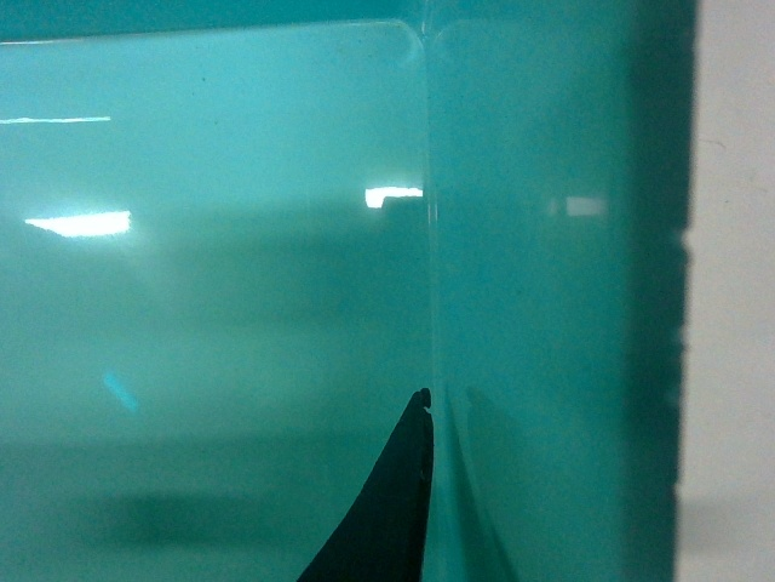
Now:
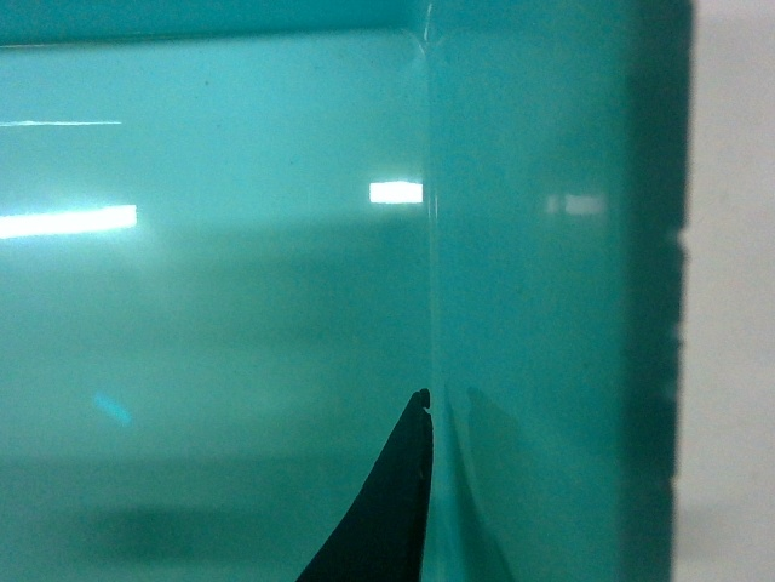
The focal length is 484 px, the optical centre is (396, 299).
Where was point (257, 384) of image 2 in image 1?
[251, 374]
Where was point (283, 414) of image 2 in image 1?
[279, 403]
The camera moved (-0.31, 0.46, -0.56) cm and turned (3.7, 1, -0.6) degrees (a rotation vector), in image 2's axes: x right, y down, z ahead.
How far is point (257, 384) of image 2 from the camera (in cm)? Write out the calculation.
Match in image 1: (251, 374)
Lens distortion: small
Without the rotation = (251, 374) rotated by (-3.7, -1, 0.6) degrees = (239, 405)
Parallax in y = 405 − 384 = 21 px
Pixels from centre = 405 − 299 = 106 px
Depth = (focal length × move down − pixels from centre × move ahead) / parallax = (484 × 0.46 − 106 × (-0.56)) / 21 = (222.64 − (-59.36)) / 21 = 282 / 21 = 13.4 cm
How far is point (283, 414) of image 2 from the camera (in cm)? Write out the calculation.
Match in image 1: (279, 403)
Lens distortion: small
Without the rotation = (279, 403) rotated by (-3.7, -1, 0.6) degrees = (267, 435)
Parallax in y = 435 − 414 = 21 px
Pixels from centre = 435 − 299 = 136 px
Depth = (focal length × move down − pixels from centre × move ahead) / parallax = (484 × 0.46 − 136 × (-0.56)) / 21 = (222.64 − (-76.16)) / 21 = 298.8 / 21 = 14.2 cm
